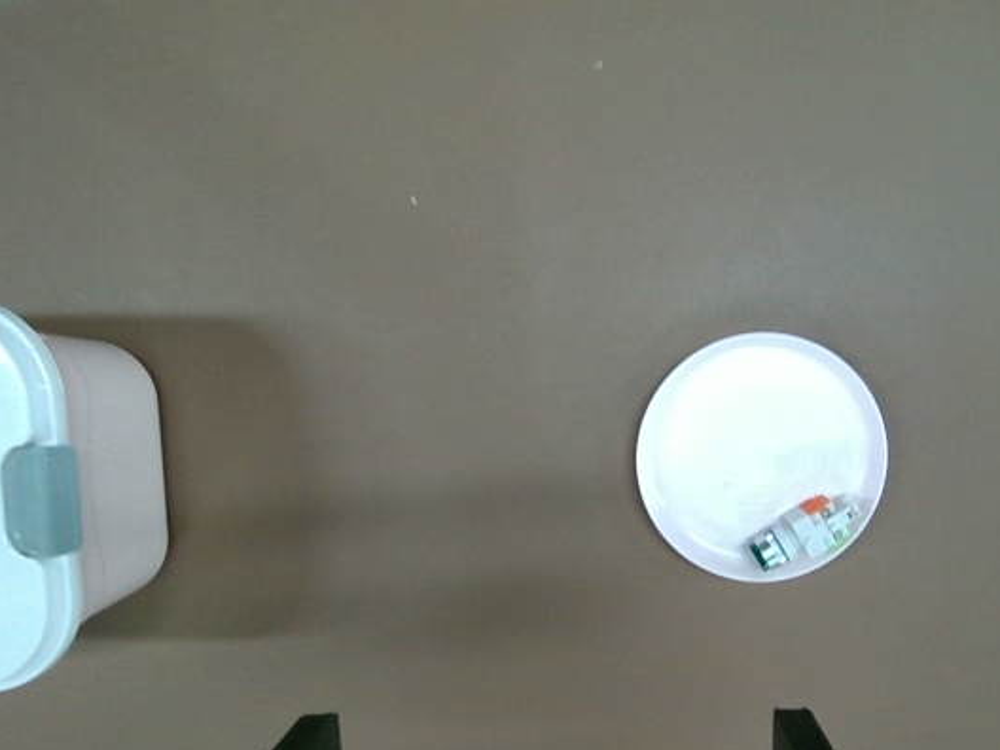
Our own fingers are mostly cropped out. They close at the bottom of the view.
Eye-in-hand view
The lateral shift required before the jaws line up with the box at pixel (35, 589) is 0.322 m to the left.
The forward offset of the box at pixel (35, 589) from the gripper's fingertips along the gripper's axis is 0.262 m.
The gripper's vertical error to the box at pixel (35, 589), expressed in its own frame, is 0.048 m down.
